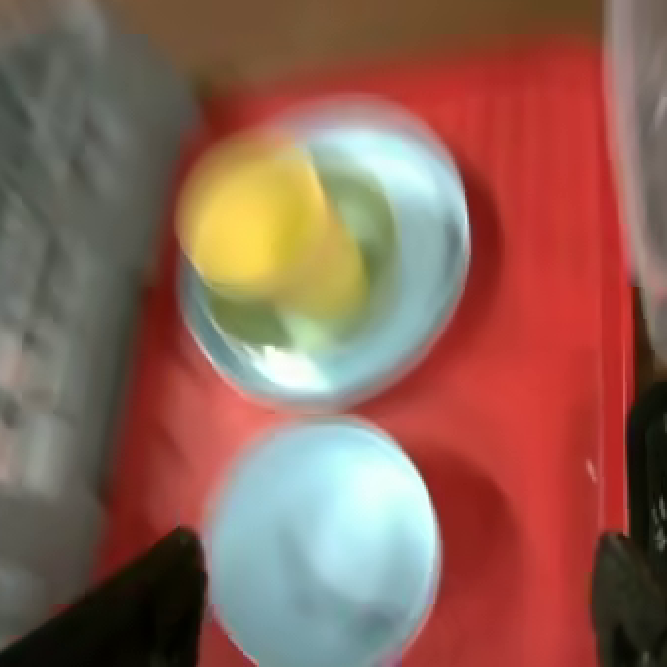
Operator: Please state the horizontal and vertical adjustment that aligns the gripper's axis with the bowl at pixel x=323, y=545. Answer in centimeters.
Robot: left: 3.9; down: 17.6
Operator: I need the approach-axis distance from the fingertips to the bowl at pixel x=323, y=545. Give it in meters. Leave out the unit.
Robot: 0.188
